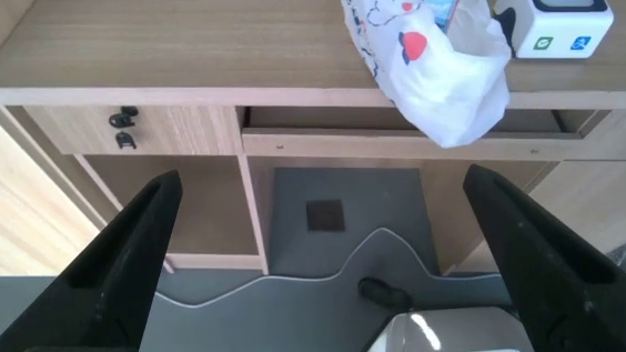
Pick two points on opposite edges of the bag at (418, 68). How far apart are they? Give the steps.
Actual size ≈ 14.5 cm
Edge pixels: (369, 68), (504, 68)
Size in pixels = 504 − 369 = 135 px
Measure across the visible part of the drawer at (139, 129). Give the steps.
Actual size ≈ 28.5 cm
Edge pixels: (42, 129), (239, 131)
Size in pixels = √((239 − 42)² + (131 − 129)²) = 197 px
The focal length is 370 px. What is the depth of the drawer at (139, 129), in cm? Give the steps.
Distance = focal length × actual size ÷ size in pixels = 370 × 28.5 ÷ 197 = 53.5 cm
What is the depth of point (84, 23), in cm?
51.3
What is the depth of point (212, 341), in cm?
95.3
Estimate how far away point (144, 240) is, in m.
0.10
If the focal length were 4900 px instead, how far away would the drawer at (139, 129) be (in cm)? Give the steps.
Distance = focal length × actual size ÷ size in pixels = 4900 × 28.5 ÷ 197 = 708.9 cm
